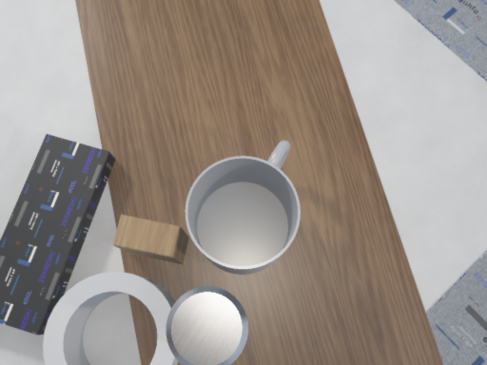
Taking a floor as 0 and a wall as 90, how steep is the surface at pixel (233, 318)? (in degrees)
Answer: About 0°
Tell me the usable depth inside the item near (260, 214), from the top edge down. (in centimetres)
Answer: About 7.2 cm
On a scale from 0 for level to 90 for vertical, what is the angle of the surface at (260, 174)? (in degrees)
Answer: About 90°
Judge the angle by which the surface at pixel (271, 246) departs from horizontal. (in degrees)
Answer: About 0°
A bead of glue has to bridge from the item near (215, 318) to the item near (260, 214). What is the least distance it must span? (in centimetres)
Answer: About 1.8 cm
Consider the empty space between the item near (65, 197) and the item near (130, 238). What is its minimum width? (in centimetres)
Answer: About 4.4 cm
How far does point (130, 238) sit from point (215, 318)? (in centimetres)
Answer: About 11.8 cm
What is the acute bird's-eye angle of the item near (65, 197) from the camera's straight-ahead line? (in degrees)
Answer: About 15°
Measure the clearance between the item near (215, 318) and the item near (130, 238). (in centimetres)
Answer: About 3.5 cm
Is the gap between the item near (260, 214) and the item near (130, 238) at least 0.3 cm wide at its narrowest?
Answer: Yes
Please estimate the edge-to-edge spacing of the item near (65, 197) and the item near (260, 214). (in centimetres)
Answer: About 9.5 cm
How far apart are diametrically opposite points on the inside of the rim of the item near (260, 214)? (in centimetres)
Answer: About 8.8 cm
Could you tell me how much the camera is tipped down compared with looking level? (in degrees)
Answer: About 75°
